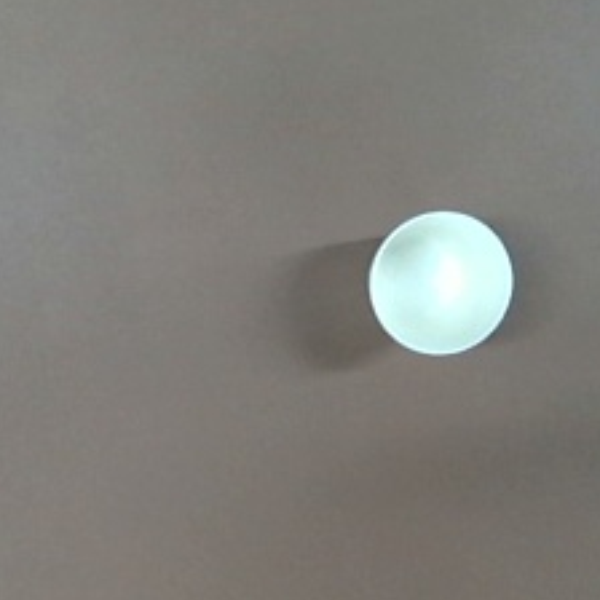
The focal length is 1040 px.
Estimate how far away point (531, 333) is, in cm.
64.8
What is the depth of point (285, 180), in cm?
63.4
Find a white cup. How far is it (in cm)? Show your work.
Location: (445, 266)
Edges: (370, 283), (512, 283)
Apparent size = 512 - 370 = 142 px
Actual size ≈ 8.1 cm
Depth = focal length × actual size / apparent size = 1040 × 8.1 / 142 = 59.3 cm
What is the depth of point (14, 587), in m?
0.680
